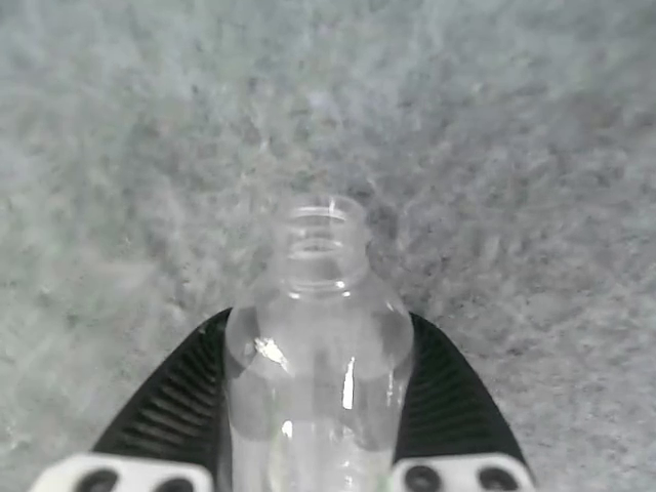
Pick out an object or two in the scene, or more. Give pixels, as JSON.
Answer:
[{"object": "clear bottle", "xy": [318, 369]}]

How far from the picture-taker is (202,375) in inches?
3.90

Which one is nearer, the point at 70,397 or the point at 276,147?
the point at 276,147

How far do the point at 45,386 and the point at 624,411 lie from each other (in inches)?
7.03

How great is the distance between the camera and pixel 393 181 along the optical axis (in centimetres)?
10.8

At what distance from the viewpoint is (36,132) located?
11.1 centimetres

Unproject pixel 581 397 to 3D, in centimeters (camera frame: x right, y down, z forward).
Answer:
(7.4, 4.5, 13.5)

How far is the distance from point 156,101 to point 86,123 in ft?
0.060

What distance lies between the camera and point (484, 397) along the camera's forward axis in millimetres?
94

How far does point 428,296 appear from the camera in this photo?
12.2 centimetres

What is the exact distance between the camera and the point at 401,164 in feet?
0.349

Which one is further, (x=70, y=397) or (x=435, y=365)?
(x=70, y=397)

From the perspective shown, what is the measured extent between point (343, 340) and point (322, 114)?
0.178 ft

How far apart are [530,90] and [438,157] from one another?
23 mm

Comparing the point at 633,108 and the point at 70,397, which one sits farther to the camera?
the point at 70,397

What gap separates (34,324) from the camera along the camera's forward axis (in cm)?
13.8

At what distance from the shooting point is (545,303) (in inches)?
4.77

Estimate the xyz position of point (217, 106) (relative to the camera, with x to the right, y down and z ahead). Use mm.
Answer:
(-24, -31, 104)
